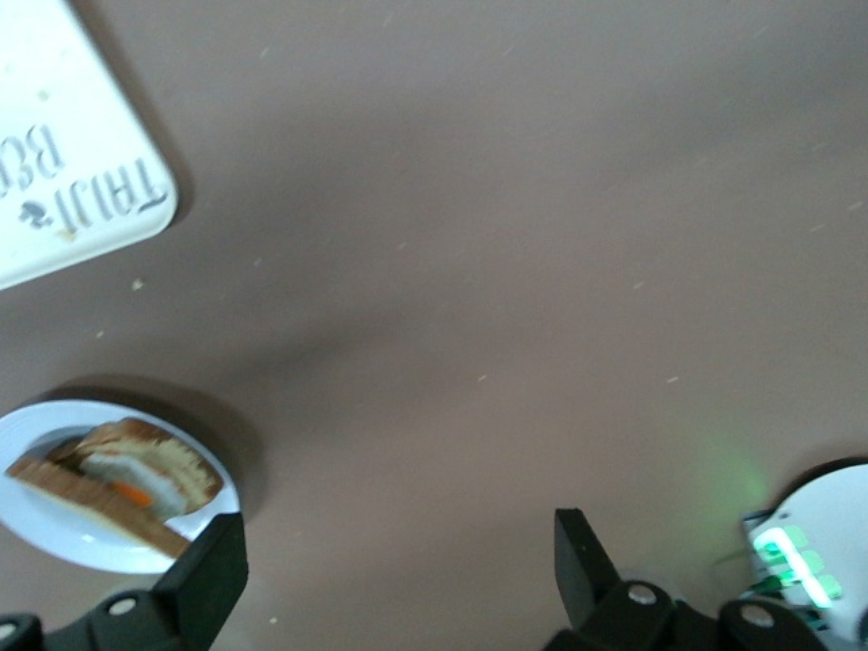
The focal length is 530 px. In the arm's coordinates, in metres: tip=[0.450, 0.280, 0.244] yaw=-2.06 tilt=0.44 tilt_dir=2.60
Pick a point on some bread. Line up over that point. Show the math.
Bread: at (88, 495)
Spot straight below the gripper: (425, 231)
Error right in the image ≈ -0.255 m
Error up in the image ≈ -0.173 m
Image right, in the arm's axes = (cos(yaw), sin(yaw)) = (cos(-2.06), sin(-2.06)) = (-0.470, -0.883)
Image up, in the arm's axes = (-sin(yaw), cos(yaw)) = (0.883, -0.470)
Move = error right × image right + error up × image up = -0.255 × (-0.470, -0.883) + (-0.173) × (0.883, -0.470) = (-0.033, 0.306) m
Target = tip + move = (0.450, 0.280) + (-0.033, 0.306) = (0.417, 0.586) m
Length of the move = √((-0.033)² + 0.306²) = 0.308 m
Lined up before the move (within 0.02 m)? 0.308 ≥ 0.02, so no
